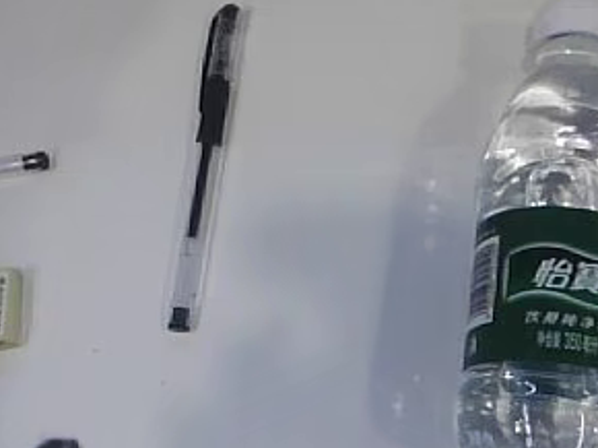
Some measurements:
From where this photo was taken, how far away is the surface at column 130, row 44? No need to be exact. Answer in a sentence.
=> The distance from the camera to the surface at column 130, row 44 is 47 centimeters.
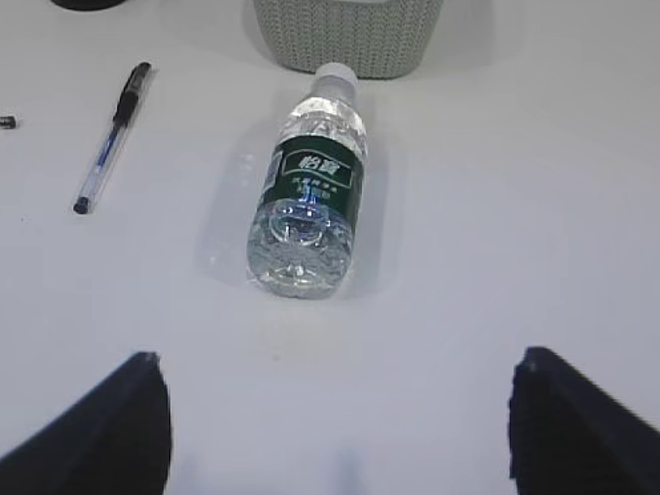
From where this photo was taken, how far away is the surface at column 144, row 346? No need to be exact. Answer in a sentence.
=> The distance from the camera to the surface at column 144, row 346 is 37 centimeters.
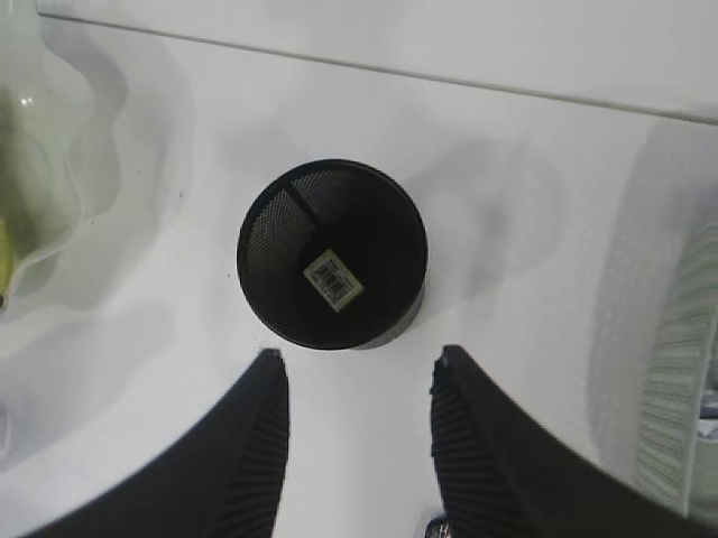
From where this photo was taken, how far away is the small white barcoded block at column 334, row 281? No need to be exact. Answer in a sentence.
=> The distance from the camera to the small white barcoded block at column 334, row 281 is 33 centimeters.
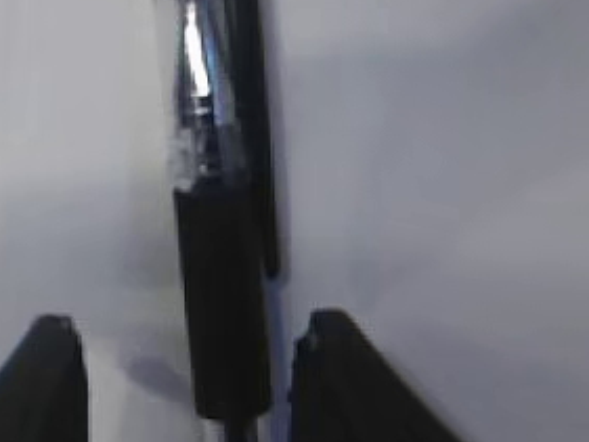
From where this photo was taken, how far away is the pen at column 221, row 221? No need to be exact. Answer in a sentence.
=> The distance from the camera to the pen at column 221, row 221 is 13 centimeters.
